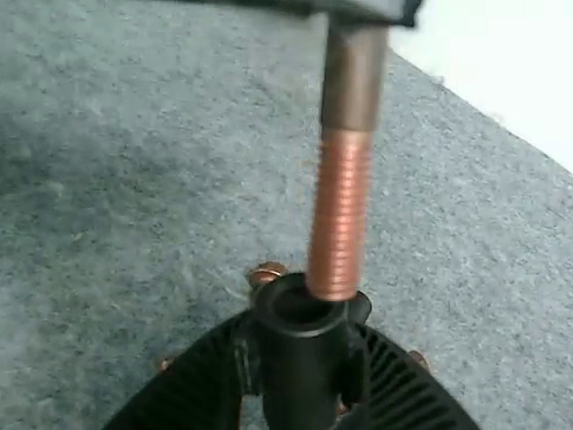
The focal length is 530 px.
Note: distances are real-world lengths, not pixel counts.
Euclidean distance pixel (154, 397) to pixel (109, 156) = 8.7 inches
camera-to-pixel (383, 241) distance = 11.9 inches
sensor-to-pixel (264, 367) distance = 4.4 inches
